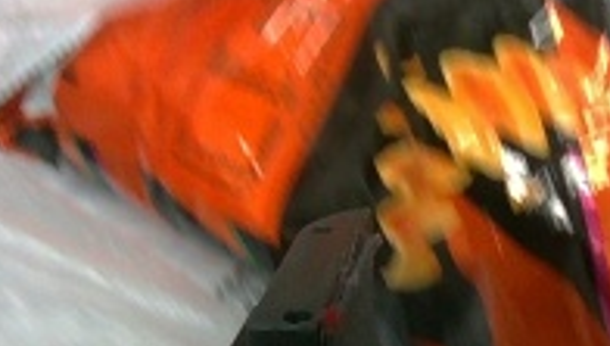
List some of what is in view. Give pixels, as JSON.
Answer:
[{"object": "orange-and-black snack packet", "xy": [511, 135]}]

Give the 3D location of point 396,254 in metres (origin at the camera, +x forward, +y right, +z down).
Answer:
(0.161, 0.022, 0.019)

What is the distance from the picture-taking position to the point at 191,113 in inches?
7.71

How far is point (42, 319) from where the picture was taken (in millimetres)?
210

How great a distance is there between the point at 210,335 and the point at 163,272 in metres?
0.026

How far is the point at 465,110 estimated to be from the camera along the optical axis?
163 mm

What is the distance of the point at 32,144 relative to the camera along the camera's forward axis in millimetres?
239

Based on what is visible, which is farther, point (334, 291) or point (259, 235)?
point (259, 235)

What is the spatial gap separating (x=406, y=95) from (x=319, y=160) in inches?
1.08

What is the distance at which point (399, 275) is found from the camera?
0.160 metres

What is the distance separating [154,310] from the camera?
0.201 m

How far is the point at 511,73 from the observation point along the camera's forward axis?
164 mm

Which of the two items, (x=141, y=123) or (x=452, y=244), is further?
(x=141, y=123)

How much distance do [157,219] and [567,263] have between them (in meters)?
0.129

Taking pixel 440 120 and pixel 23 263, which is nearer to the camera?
pixel 440 120

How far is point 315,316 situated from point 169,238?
0.470 feet

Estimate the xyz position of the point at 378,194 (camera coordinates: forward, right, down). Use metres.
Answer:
(0.166, 0.018, 0.005)

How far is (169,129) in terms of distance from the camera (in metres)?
0.197
